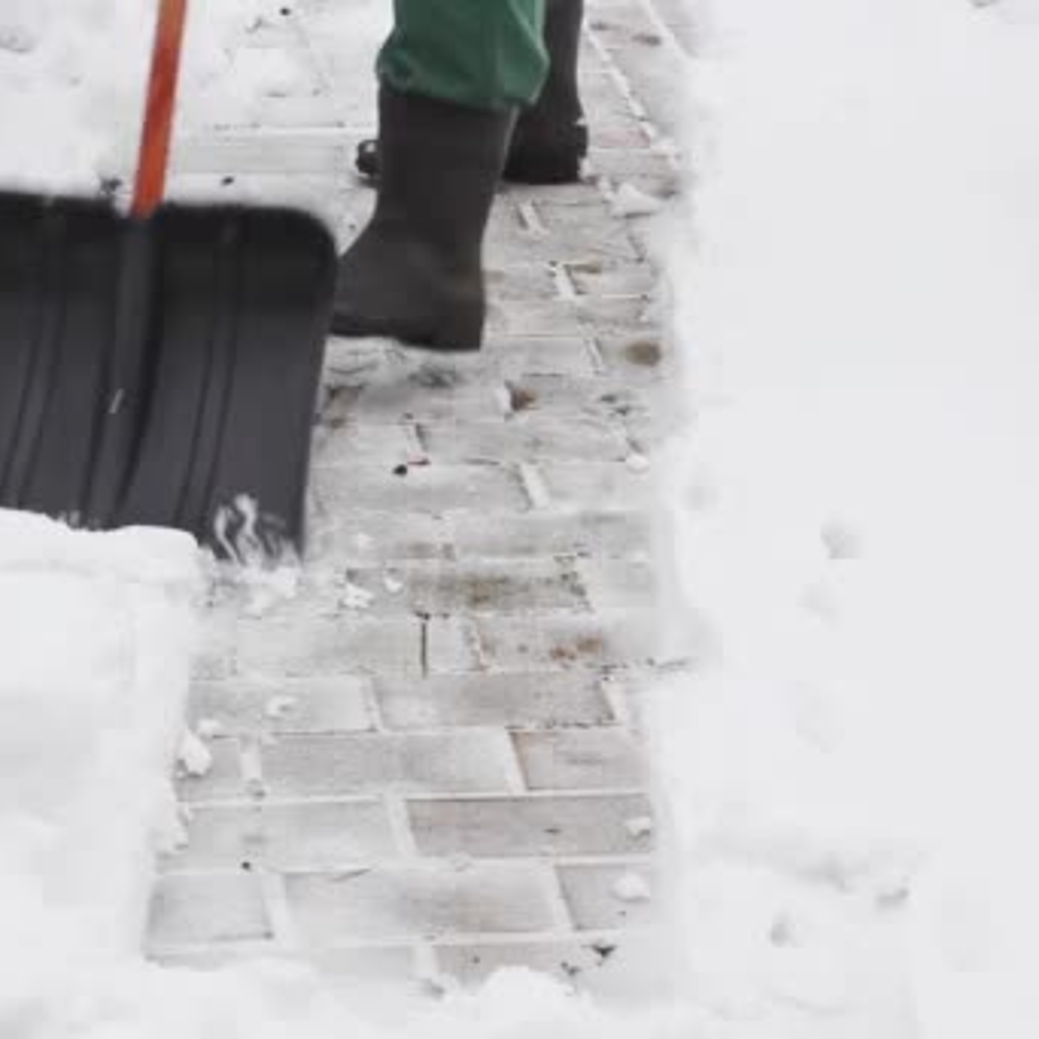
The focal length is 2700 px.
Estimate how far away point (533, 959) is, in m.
2.50
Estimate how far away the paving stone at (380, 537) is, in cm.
325.0
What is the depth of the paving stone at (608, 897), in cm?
260.0
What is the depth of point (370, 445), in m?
3.48
